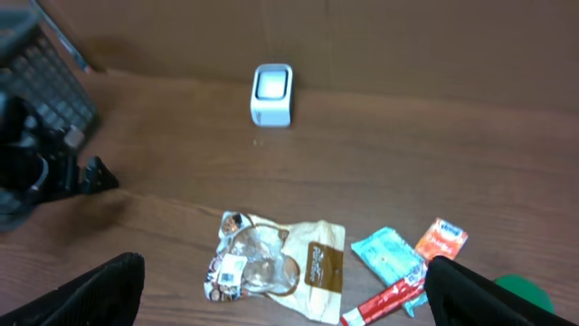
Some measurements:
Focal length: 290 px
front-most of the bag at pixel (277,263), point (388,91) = The bag at pixel (277,263)
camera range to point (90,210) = 62.6cm
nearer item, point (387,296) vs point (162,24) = Point (387,296)
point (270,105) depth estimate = 64.7cm
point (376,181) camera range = 57.0cm
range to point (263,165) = 63.1cm
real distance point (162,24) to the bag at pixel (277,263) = 65.9cm
